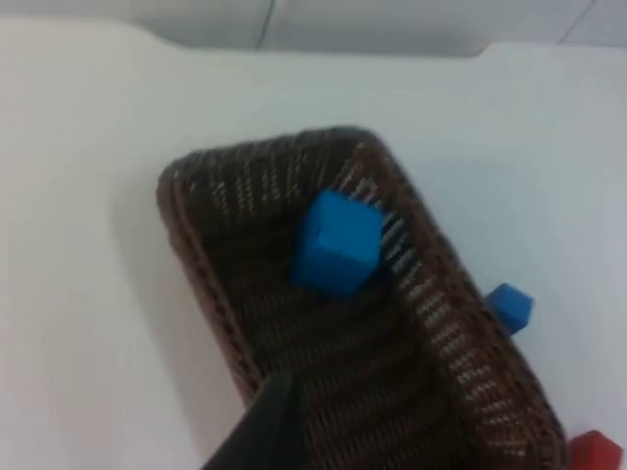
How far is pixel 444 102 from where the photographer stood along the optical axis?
2.090 feet

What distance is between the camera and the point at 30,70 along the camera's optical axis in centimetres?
47.9

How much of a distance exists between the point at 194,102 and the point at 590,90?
49.8 cm

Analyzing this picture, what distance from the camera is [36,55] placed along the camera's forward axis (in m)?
0.488

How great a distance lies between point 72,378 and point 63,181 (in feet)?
0.486

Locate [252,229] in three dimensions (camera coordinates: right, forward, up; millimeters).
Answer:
(-50, 456, 12)

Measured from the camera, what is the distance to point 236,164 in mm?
417

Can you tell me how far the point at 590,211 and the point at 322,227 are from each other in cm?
35.1

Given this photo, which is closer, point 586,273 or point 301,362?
point 301,362

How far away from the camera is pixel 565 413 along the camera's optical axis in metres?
0.486

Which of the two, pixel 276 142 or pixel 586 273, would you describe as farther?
pixel 586 273

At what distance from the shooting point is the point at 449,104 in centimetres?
63.8

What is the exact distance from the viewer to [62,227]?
1.390ft

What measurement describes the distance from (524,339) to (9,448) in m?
0.390

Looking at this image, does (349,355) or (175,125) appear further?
(175,125)

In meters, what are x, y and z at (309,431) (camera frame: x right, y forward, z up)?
(-0.005, 0.395, -0.122)

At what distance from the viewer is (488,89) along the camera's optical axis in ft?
2.212
